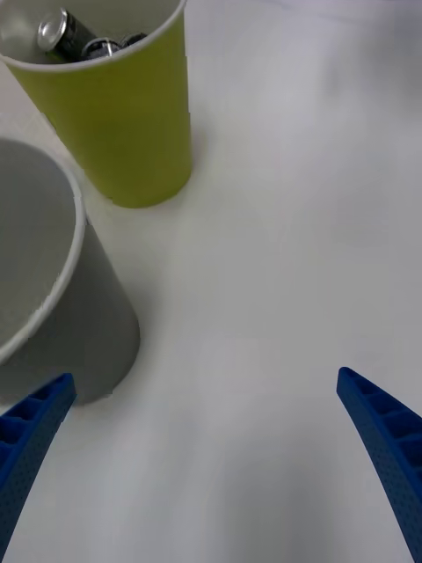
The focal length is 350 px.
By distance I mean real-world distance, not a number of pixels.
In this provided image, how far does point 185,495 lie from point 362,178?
0.470 meters

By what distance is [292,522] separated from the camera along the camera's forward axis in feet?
1.093

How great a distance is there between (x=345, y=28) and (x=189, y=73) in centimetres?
30.9

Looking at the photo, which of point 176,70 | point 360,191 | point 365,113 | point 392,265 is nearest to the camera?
point 176,70

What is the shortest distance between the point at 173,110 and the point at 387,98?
0.386 metres

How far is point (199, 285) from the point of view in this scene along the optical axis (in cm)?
45.1

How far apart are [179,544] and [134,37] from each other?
1.852 feet

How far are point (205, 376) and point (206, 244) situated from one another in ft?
0.581

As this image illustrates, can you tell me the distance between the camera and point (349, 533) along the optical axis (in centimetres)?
32.6

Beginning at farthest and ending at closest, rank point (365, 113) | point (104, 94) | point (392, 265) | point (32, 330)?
point (365, 113), point (392, 265), point (104, 94), point (32, 330)

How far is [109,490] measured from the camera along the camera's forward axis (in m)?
0.357

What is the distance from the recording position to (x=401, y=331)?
0.404 meters

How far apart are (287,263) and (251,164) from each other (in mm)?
177

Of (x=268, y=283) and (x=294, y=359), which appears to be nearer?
(x=294, y=359)

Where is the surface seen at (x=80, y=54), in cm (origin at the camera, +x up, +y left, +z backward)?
(26.9, 15.2, -40.3)

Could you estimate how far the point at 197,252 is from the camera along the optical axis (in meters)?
0.473

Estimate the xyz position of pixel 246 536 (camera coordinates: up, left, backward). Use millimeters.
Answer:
(-245, -36, -331)

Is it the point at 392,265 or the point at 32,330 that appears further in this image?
the point at 392,265

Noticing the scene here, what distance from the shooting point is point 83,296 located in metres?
0.240

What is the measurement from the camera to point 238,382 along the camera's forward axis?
1.295ft

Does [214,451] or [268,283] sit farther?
[268,283]

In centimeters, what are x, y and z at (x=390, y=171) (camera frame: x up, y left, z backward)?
(16.3, -26.5, -50.2)

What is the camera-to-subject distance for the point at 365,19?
2.145ft
